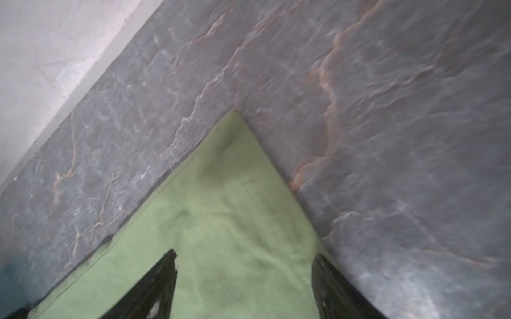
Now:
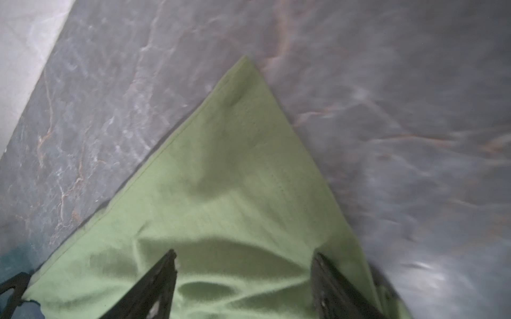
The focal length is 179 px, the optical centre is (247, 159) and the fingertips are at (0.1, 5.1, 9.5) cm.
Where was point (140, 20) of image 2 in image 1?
[183, 93]
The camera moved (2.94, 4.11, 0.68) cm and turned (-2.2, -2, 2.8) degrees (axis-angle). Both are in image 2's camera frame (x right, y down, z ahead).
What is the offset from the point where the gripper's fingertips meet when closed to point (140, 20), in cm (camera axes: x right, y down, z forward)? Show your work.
Match in image 1: (183, 93)
Lens distortion: small
Without the rotation = (183, 93) rotated by (2.2, 2, -2.8) degrees = (186, 89)
Parallax in y = 89 - 20 = 69 px
Pixels from centre = 89 - 159 = -70 px
Depth = (focal length · move down - pixels from centre · move ahead) / parallax = (179 · 4.11 - (-70) · 0.68) / 69 = (735.69 - (-47.6)) / 69 = 783.29 / 69 = 11.4 cm
Right of the camera ≈ -6.8 cm
Down from the camera ≈ -8.3 cm
From the fingertips = (right, down, depth) - fingertips = (-6.8, -8.3, 11.4) - (0.1, 5.1, 9.5) = (-6.9, -13.4, 1.9) cm
Between the fingers? no
